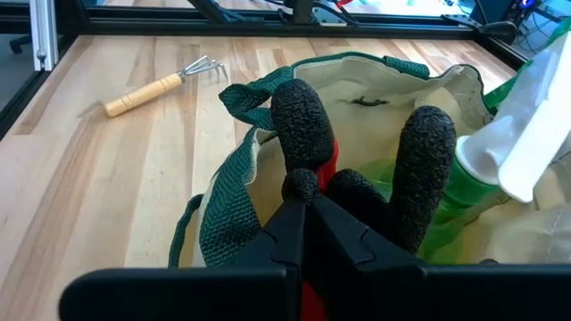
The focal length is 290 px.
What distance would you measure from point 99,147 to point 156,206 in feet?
0.334

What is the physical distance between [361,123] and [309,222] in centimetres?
10.8

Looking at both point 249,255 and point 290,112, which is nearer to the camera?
point 249,255

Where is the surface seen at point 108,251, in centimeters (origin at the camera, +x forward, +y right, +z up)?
(21.9, -13.3, -7.1)

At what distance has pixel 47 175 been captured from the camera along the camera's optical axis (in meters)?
0.263

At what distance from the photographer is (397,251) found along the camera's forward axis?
0.065 m

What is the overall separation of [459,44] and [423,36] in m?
0.076

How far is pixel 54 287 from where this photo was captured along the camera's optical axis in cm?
19.9

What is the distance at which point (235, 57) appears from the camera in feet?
1.473

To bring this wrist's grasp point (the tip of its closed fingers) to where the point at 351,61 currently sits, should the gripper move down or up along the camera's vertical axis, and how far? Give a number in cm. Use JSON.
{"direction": "up", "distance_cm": 7.3}

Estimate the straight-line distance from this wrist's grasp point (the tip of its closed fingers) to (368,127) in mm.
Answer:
99

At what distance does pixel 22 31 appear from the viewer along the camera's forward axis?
44.0 centimetres

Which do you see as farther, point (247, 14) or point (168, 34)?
point (247, 14)

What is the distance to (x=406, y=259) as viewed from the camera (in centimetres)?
6.2

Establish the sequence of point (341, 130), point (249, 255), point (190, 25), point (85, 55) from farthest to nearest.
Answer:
point (190, 25) > point (85, 55) > point (341, 130) > point (249, 255)

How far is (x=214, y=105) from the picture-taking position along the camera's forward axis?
0.358 m

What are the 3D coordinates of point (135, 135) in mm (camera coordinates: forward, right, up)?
(309, -159, 25)

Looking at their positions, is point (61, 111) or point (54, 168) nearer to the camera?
point (54, 168)

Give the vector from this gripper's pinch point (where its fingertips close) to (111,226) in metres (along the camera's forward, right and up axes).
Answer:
(0.124, -0.150, -0.036)

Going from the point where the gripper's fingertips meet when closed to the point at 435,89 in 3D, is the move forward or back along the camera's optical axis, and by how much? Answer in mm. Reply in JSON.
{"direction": "forward", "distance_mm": 74}

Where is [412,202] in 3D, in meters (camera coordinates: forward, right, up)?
(0.101, 0.045, -0.015)

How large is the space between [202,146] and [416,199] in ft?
0.807

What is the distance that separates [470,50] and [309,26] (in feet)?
1.036

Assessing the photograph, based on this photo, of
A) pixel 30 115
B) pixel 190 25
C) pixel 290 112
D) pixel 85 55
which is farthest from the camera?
pixel 190 25

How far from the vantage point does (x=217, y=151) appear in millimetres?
304

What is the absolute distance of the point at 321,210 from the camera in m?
0.090

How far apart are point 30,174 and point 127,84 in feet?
0.525
